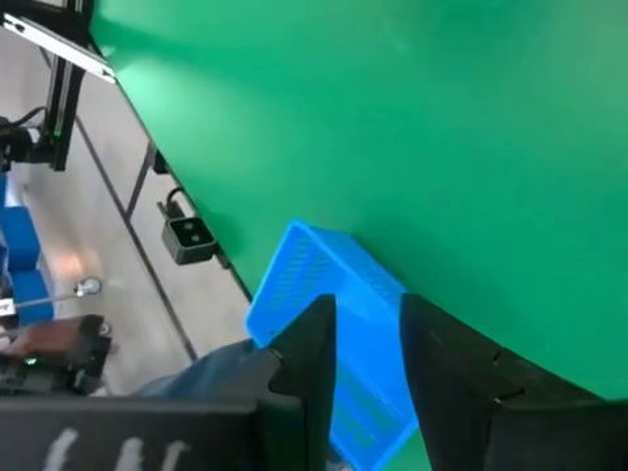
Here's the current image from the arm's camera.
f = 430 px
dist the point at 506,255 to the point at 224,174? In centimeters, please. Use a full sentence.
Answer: The direct distance between the point at 506,255 and the point at 224,174 works out to 29.9 cm.
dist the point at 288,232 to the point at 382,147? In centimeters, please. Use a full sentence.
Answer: The direct distance between the point at 288,232 and the point at 382,147 works out to 9.4 cm.
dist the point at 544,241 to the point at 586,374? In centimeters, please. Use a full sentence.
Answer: The direct distance between the point at 544,241 and the point at 586,374 works out to 7.9 cm.
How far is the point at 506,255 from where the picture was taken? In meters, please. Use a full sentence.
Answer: The estimated depth of the point at 506,255 from the camera is 0.260 m.
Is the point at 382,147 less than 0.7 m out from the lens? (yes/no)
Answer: yes
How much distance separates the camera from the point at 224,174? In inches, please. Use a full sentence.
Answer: The estimated depth of the point at 224,174 from the camera is 17.9 in.
